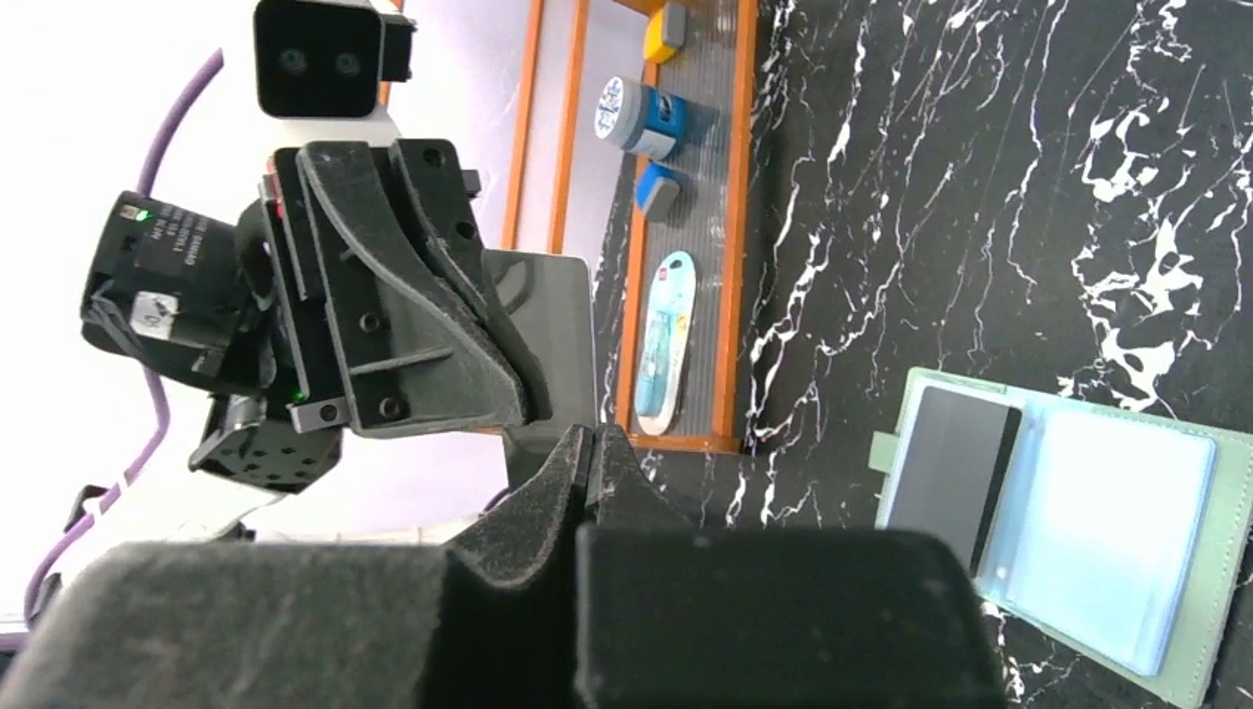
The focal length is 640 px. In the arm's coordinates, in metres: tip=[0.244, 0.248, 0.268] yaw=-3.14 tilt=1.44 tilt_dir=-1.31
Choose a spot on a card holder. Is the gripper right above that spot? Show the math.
Card holder: pixel (1154, 532)
Going straight down, the gripper lands at: (1146, 510)
Gap right in the image: about 0.000 m
Gap up in the image: about -0.008 m
Image right, in the arm's axes = (cos(yaw), sin(yaw)) = (cos(-3.14), sin(-3.14)) = (-1.000, -0.002)
Image up, in the arm's axes = (-sin(yaw), cos(yaw)) = (0.002, -1.000)
Move = gap right * image right + gap up * image up = 0.000 * (-1.000, -0.002) + (-0.008) * (0.002, -1.000) = (0.000, 0.008) m
Goal = tip + move = (0.244, 0.248) + (0.000, 0.008) = (0.244, 0.256) m
Distance to move = sqrt(0.000^2 + 0.008^2) = 0.008 m
Lined up (within 0.02 m)? 0.008 < 0.02, so yes
